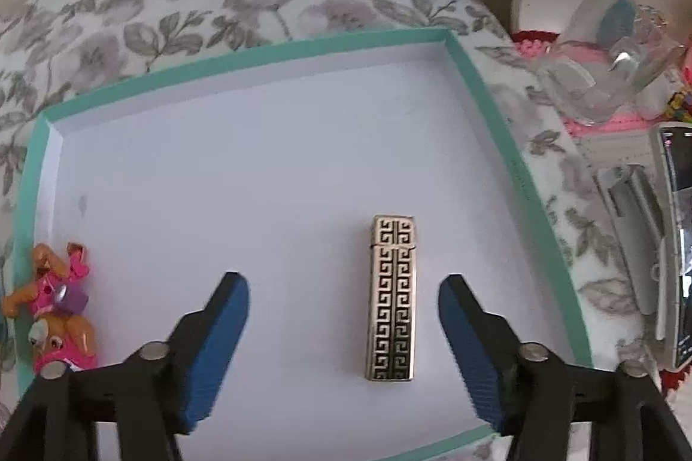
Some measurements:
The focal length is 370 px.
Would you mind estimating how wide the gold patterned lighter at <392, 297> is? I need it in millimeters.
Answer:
21 millimeters.
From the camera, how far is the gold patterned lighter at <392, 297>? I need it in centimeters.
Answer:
16.5 centimeters.
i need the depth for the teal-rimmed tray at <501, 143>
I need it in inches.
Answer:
7.9 inches.
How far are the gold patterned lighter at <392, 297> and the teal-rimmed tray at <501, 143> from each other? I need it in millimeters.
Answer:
110 millimeters.
